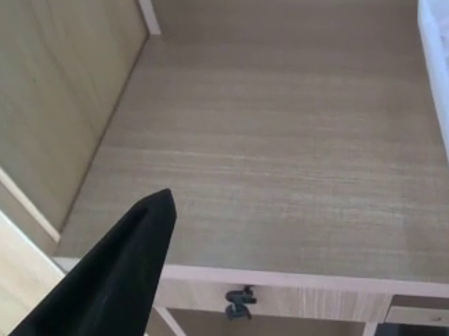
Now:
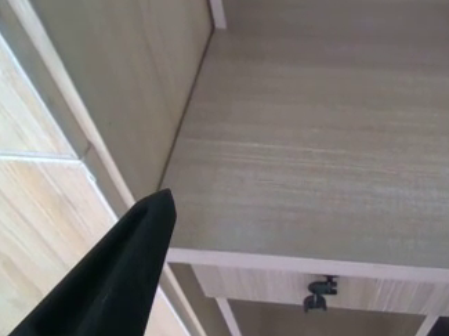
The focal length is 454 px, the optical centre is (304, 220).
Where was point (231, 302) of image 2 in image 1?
[171, 311]
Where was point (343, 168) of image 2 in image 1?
[262, 174]
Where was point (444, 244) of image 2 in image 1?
[356, 249]
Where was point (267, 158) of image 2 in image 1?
[187, 165]
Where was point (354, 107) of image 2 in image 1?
[280, 112]
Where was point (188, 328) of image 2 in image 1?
out of view
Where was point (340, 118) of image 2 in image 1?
[265, 123]
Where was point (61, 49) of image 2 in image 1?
out of view
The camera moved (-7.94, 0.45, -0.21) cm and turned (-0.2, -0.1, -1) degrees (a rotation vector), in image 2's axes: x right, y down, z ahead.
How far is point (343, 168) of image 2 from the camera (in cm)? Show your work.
In image 1: (262, 174)
Lens distortion: small
Without the rotation = (262, 174) rotated by (0.2, 0.1, 1) degrees = (264, 172)
Shift in x = 264 − 343 = -79 px
Pixels from centre = 264 − 304 = -40 px
Depth = (focal length × move right − pixels from centre × move ahead) ÷ shift = (454 × (-7.94) − (-40) × (-0.21)) ÷ (-79) = (-3604.76 − 8.4) ÷ (-79) = -3613.16 ÷ (-79) = 45.7 cm
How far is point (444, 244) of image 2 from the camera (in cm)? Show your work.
In image 1: (356, 249)
Lens distortion: small
Without the rotation = (356, 249) rotated by (0.2, 0.1, 1) degrees = (356, 248)
Shift in x = 356 − 444 = -88 px
Pixels from centre = 356 − 304 = 52 px
Depth = (focal length × move right − pixels from centre × move ahead) ÷ shift = (454 × (-7.94) − 52 × (-0.21)) ÷ (-88) = (-3604.76 − (-10.92)) ÷ (-88) = -3593.84 ÷ (-88) = 40.8 cm
